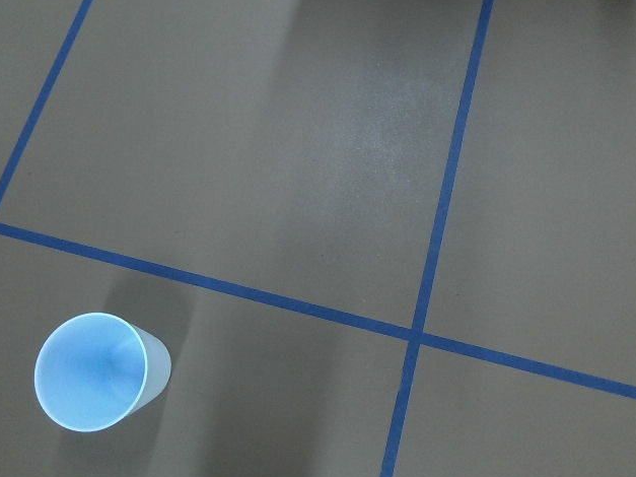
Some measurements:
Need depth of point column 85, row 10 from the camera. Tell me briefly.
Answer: About 0.480 m from the camera.
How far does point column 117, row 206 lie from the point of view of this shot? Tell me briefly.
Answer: Somewhere near 0.429 m.
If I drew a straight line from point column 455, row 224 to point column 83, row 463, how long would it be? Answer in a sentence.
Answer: The distance is about 0.371 m.
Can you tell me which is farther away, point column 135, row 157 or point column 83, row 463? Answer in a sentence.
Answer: The more distant is point column 135, row 157.
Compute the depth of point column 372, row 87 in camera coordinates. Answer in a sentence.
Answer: I'd estimate 0.453 m.
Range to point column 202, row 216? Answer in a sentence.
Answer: It's about 0.426 m away.
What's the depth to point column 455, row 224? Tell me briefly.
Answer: 0.419 m or so.
